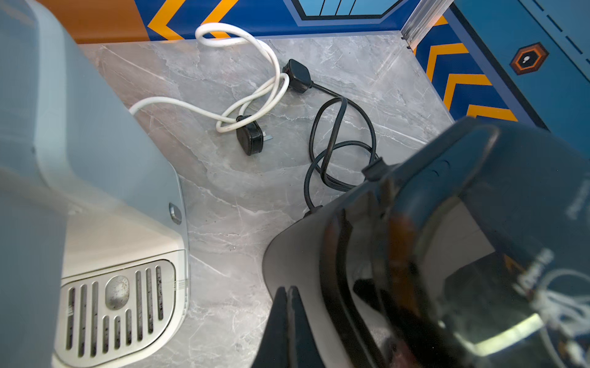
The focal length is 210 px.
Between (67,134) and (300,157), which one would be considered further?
(300,157)

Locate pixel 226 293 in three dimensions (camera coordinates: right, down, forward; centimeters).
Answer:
(-7.2, 12.2, 23.9)

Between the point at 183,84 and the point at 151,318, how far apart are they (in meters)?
0.292

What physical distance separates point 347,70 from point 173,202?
0.387 m

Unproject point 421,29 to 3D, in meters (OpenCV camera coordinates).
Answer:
(0.330, -0.352, 0.509)

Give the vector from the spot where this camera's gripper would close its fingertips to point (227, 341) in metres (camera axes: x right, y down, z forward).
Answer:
(-0.067, 0.113, 0.129)

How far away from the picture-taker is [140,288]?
0.206 meters

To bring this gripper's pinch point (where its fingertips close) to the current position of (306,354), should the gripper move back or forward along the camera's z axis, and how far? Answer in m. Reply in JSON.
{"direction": "back", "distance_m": 0.036}

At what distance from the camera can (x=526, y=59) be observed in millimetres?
370

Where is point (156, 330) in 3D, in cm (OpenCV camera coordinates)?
(-12.6, 13.3, 19.6)

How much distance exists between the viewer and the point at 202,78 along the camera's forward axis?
1.086 feet

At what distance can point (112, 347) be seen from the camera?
186 mm

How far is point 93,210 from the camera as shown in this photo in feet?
0.330

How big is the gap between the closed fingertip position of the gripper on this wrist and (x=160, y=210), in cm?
14.0

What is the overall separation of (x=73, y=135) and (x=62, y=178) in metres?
0.019

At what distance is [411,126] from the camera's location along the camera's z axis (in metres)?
0.402

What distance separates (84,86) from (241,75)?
0.915 ft

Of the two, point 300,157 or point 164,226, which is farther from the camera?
point 300,157

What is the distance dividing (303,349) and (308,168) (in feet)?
0.870

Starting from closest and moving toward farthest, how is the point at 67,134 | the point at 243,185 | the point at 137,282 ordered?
the point at 67,134
the point at 137,282
the point at 243,185

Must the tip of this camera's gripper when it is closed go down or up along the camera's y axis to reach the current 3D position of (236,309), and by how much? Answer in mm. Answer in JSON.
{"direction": "down", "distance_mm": 87}

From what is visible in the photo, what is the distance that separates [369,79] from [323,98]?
126 mm

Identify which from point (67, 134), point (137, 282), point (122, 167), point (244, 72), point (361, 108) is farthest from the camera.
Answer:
point (361, 108)

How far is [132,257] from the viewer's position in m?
0.208

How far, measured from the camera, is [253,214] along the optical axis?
276mm

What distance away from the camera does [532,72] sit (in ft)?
1.203

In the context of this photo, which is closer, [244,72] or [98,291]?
[98,291]
